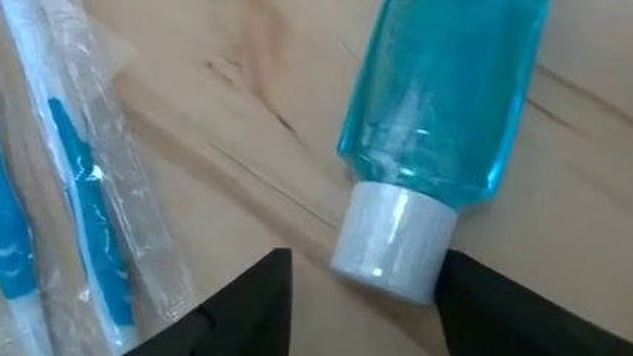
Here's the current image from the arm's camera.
Query: What's the depth of the spot at <597, 243> in this frame?
Result: about 10.5 centimetres
Query: What's the camera's distance to the spot at <571, 283>?
Result: about 10.4 centimetres
Query: How far back from the lens is the spot at <277, 239>?
Result: about 11.7 centimetres
Query: What's the distance from my viewpoint to the spot at <146, 289>?
Result: about 11.9 centimetres
